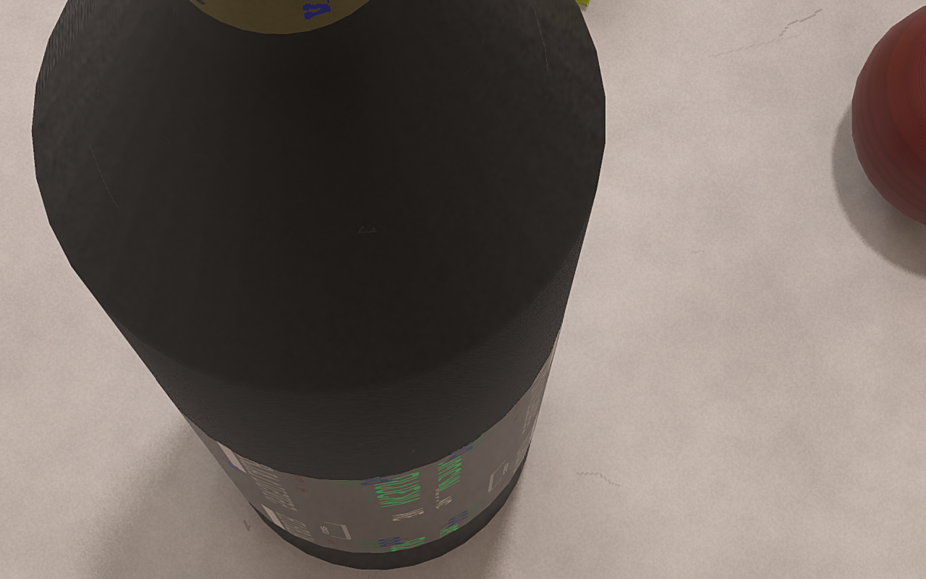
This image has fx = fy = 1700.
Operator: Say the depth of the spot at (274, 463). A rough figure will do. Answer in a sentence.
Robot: The image puts the spot at (274, 463) at a depth of 32 centimetres.
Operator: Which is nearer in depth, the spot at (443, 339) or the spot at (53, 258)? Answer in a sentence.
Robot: Measured from the camera, the closer of the spot at (443, 339) and the spot at (53, 258) is the spot at (443, 339).
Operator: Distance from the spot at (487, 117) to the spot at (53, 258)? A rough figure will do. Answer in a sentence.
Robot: A straight line from the spot at (53, 258) to the spot at (487, 117) would be 29 centimetres long.
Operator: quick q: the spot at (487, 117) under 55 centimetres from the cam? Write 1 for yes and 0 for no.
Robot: 1
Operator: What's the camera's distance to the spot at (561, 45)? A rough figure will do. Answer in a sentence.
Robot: In this image, the depth of the spot at (561, 45) is roughly 25 centimetres.
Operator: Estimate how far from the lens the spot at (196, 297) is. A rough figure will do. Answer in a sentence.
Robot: From where the picture was taken, the spot at (196, 297) is about 24 centimetres away.
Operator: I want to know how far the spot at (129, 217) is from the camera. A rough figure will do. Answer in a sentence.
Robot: The spot at (129, 217) sits 23 centimetres from the camera.
